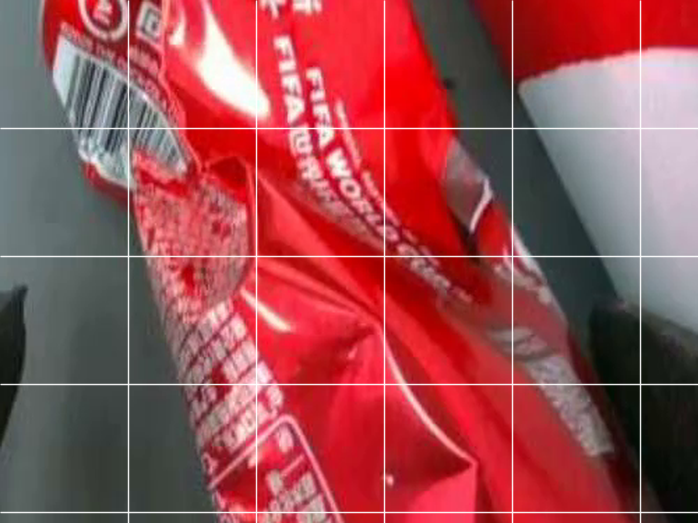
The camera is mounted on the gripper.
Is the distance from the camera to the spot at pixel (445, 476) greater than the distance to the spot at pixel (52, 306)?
no
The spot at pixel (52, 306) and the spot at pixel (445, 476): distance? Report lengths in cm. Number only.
8.7
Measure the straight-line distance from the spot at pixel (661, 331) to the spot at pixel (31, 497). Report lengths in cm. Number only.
10.8
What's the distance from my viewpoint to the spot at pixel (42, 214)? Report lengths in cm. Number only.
14.1
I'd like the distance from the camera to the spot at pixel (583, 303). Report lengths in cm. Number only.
15.1
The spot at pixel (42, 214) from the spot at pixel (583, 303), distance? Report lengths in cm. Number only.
11.6
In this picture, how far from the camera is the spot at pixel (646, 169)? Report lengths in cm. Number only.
11.3
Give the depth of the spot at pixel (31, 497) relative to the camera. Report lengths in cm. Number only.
11.9
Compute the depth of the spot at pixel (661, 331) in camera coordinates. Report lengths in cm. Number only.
10.9
